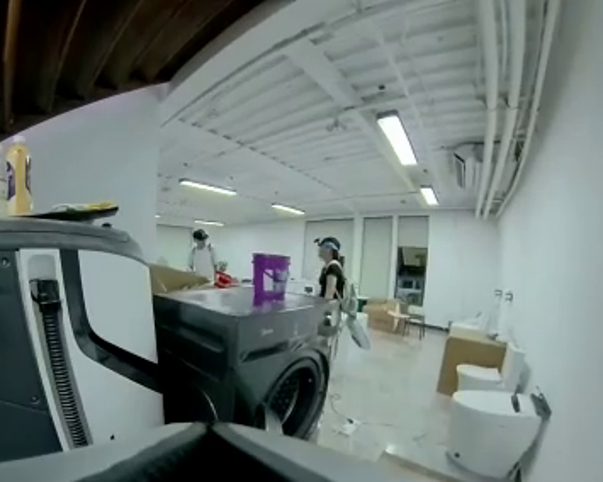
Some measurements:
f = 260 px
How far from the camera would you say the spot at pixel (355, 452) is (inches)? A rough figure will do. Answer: It's about 59 inches away.
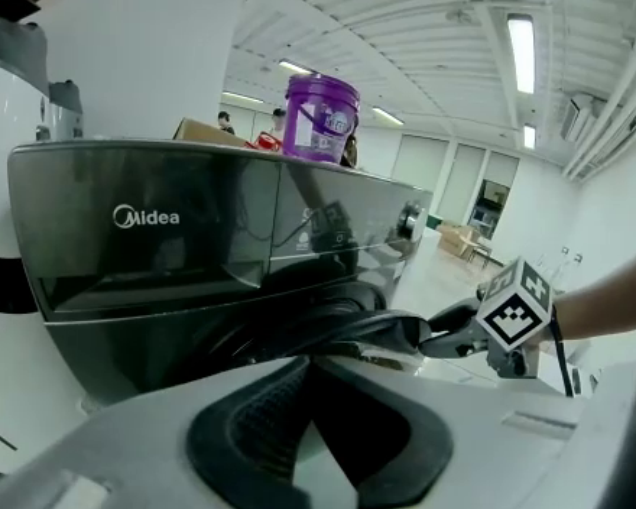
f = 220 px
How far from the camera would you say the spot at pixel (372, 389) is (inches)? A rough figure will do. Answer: It's about 3 inches away.
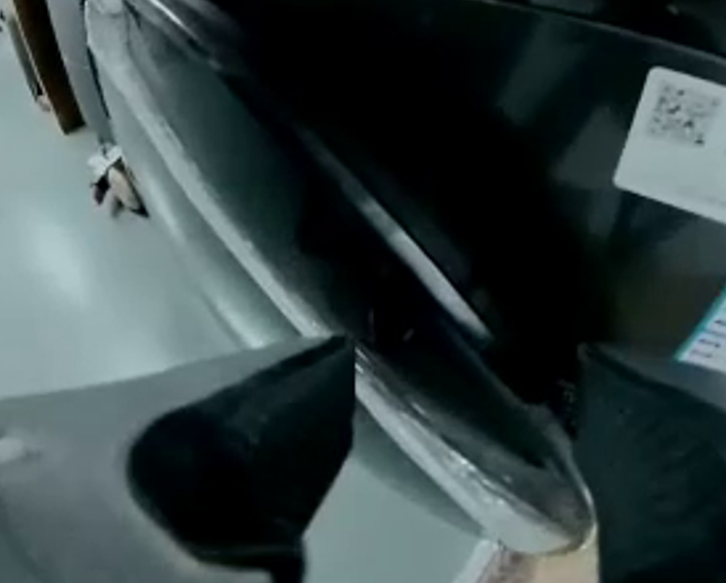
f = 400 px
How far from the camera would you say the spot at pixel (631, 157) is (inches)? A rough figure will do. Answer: It's about 3 inches away.
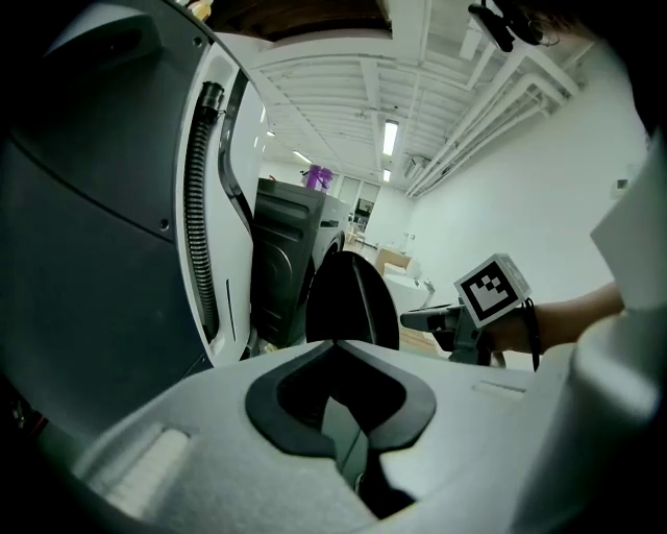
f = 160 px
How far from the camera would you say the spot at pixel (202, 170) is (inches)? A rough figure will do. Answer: It's about 7 inches away.
